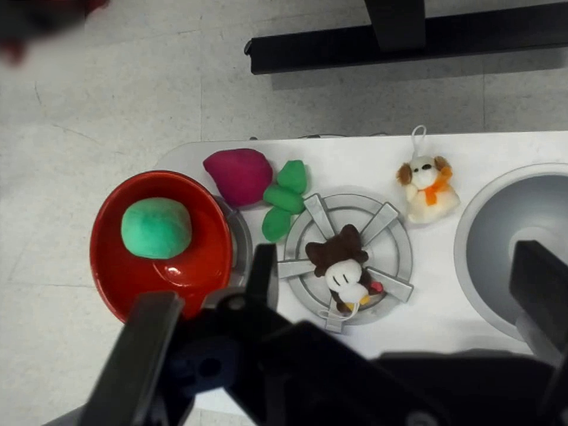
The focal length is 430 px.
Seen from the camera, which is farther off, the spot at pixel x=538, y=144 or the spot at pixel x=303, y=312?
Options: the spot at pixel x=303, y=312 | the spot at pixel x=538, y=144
the spot at pixel x=303, y=312
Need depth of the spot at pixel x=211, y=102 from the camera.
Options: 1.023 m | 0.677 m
1.023 m
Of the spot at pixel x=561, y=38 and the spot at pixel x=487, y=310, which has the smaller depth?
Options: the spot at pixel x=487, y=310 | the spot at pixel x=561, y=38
the spot at pixel x=487, y=310
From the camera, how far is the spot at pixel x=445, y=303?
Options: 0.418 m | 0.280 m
0.418 m
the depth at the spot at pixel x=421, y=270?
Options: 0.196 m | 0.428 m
0.428 m
